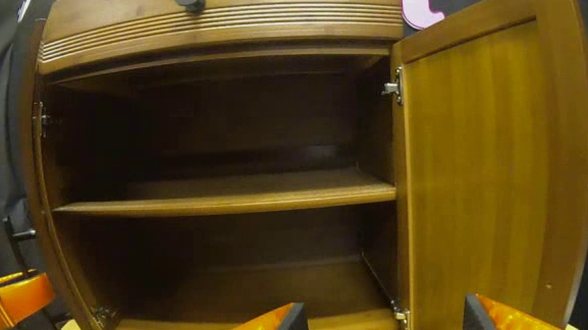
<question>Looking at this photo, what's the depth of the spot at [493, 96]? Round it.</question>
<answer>24 cm</answer>
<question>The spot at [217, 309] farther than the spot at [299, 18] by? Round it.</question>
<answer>25 cm</answer>
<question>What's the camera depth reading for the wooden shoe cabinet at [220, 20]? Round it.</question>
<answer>41 cm</answer>
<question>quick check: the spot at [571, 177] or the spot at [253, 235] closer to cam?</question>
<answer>the spot at [571, 177]</answer>
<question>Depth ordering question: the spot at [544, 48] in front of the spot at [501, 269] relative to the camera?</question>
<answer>yes</answer>
